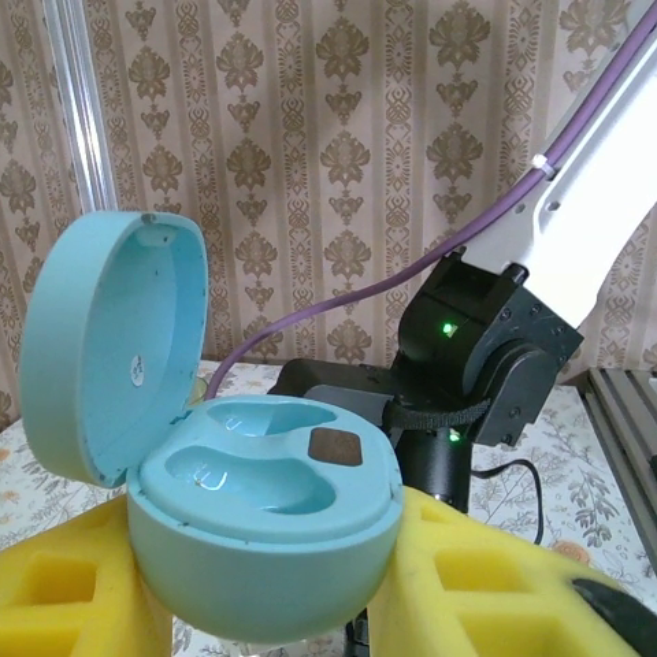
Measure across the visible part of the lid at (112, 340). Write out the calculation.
Real size ≈ 3.7 cm
Edge pixels: (90, 482), (132, 213)
Size in pixels = √((132 − 90)² + (482 − 213)²) = 272 px
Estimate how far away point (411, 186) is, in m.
0.712
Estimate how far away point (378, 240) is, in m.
0.752
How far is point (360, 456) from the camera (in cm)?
8.5
